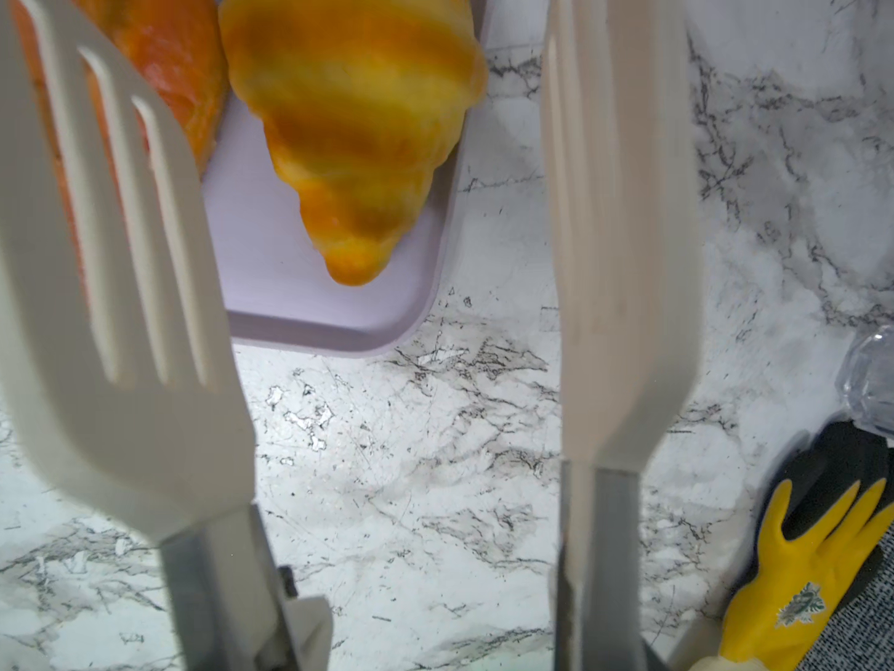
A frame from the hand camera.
Input: Is it untrue that the croissant at (365, 129) is not left of the yellow glove at (787, 576)?
Output: yes
Input: Should a stitched panorama frame go on the left or right edge to reveal more space on the side of the gripper opposite the yellow glove at (787, 576)?
Output: left
